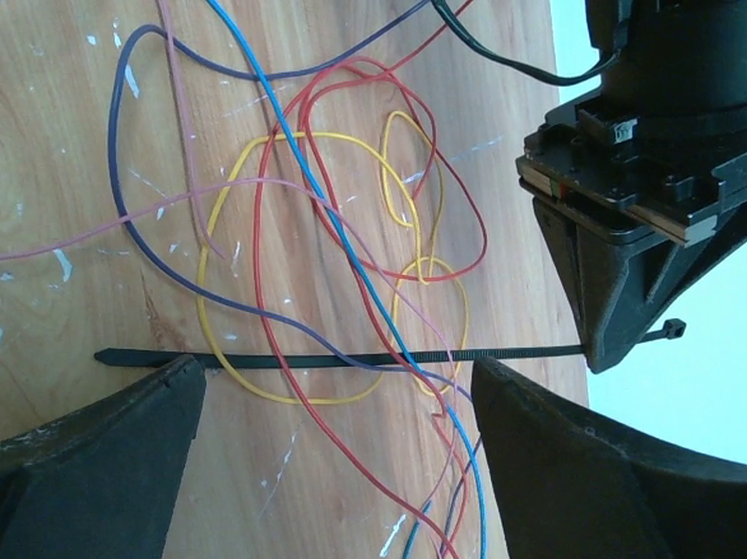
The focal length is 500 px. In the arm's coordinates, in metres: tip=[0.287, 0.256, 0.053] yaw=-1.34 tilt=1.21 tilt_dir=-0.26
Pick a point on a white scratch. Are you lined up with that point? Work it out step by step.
White scratch: pixel (384, 553)
Going straight down, the gripper lands at: (241, 365)
Offset right in the picture ≈ 0.092 m
Offset up in the picture ≈ -0.090 m
Picture right, in the arm's axes = (cos(yaw), sin(yaw)) = (cos(-1.34), sin(-1.34)) = (0.229, -0.973)
Picture up, in the arm's axes = (-sin(yaw), cos(yaw)) = (0.973, 0.229)
Move = offset right · picture right + offset up · picture up = 0.092 · (0.229, -0.973) + (-0.090) · (0.973, 0.229) = (-0.067, -0.110) m
Target = tip + move = (0.287, 0.256) + (-0.067, -0.110) = (0.220, 0.146) m
Length of the move = √((-0.067)² + (-0.110)²) = 0.129 m
Lined up (within 0.02 m)? 0.129 ≥ 0.02, so no
